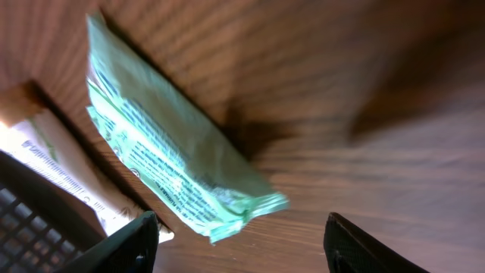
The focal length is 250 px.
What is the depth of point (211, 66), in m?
0.11
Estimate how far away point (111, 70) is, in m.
0.11
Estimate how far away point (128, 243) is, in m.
0.07
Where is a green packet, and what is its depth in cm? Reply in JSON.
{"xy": [165, 140], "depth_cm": 11.4}
